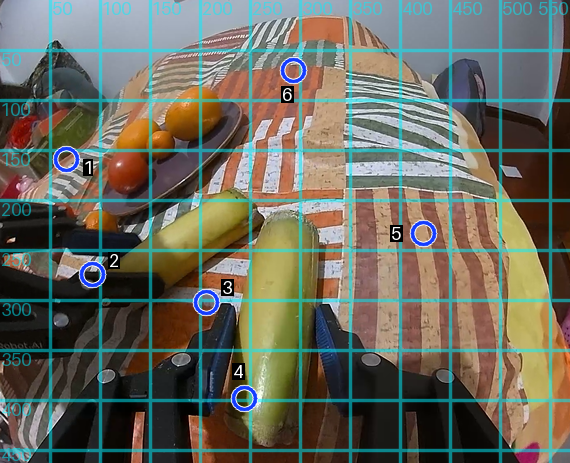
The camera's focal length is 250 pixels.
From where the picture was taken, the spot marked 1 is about 16.1 inches away.
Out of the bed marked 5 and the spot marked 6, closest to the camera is the bed marked 5.
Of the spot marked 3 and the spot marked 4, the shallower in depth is the spot marked 4.
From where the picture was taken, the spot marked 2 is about 3.8 inches away.
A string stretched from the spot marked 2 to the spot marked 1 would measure 21.7 inches.
